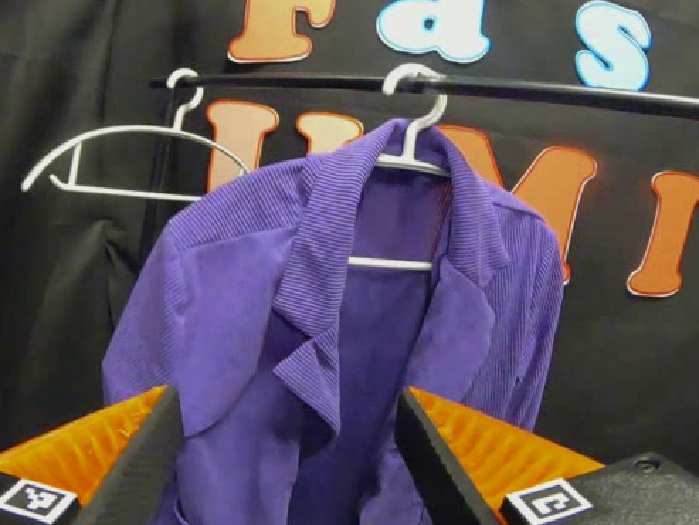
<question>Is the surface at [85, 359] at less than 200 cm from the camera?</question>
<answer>Yes</answer>
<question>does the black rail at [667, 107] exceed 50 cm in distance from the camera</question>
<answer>No</answer>
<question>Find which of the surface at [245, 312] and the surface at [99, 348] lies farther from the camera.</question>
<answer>The surface at [99, 348]</answer>
